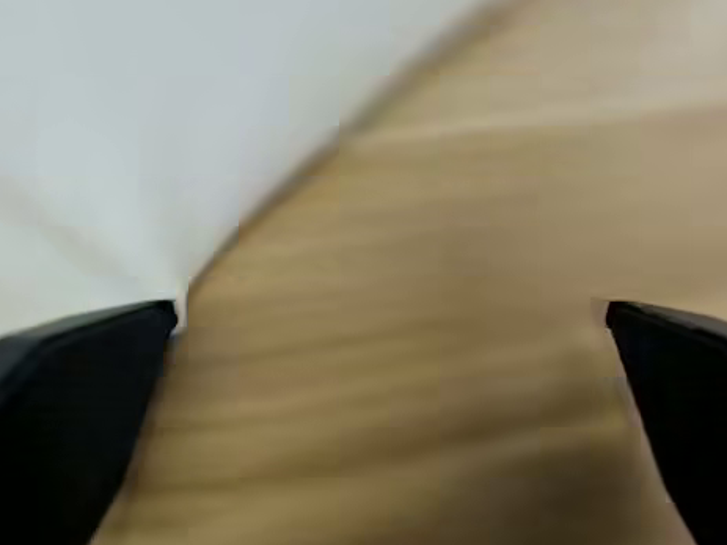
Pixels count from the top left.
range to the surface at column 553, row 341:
10.7 cm
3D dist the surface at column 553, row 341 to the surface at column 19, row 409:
9.8 cm
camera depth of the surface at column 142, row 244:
10.6 cm
